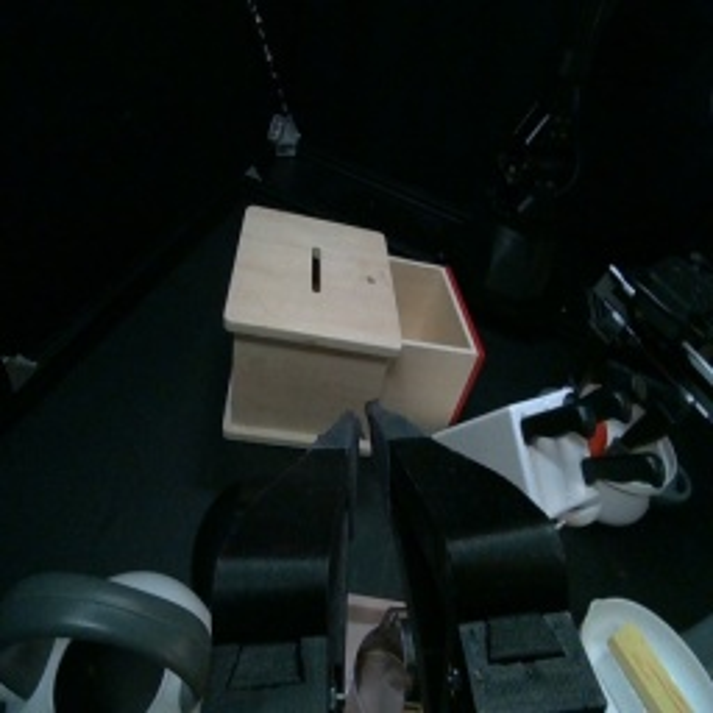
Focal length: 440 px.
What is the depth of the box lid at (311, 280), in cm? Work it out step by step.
Real size ≈ 13.4 cm
Edges: (235, 268), (394, 294)
Size in pixels = √((394 − 235)² + (294 − 268)²) = 161 px
Depth = focal length × real size ÷ size in pixels = 440 × 13.4 ÷ 161 = 36.6 cm
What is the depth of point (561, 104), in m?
0.51
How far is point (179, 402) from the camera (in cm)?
41.8
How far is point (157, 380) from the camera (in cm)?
42.8
